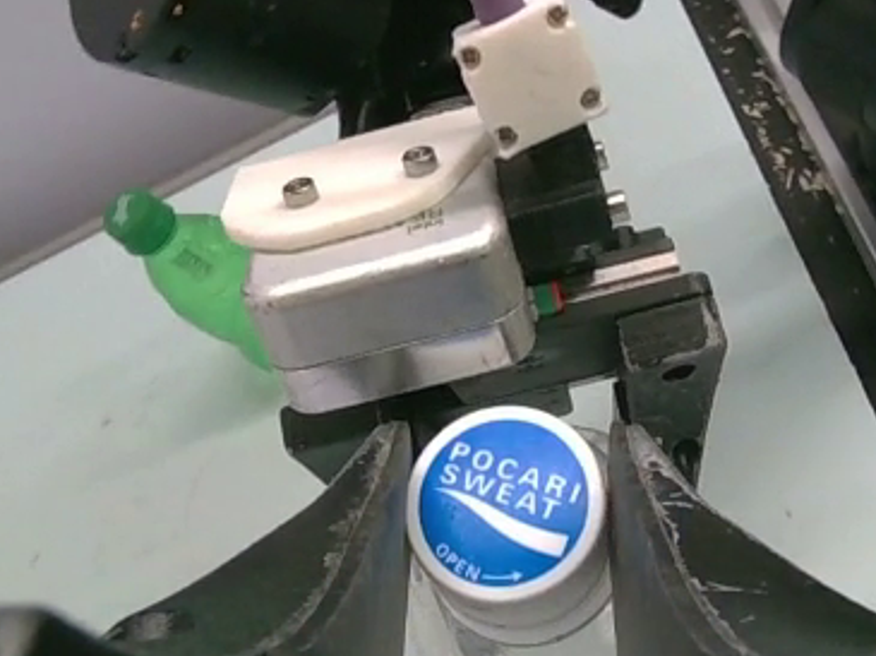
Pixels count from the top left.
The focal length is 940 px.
(1) Taking rightward in the camera view as positive, is the sideways position of the green bottle at (195,265) minus that of the gripper positive or negative?
Solution: negative
(2) Suppose the green bottle at (195,265) was the goal and the gripper had been traveling to the left as the camera sees it. Has it overshot or stopped short?
Solution: stopped short
(3) Moving the green cap at (142,222) away from the photo's centre by pushing: which side is the pusher on, left or right?
Solution: right
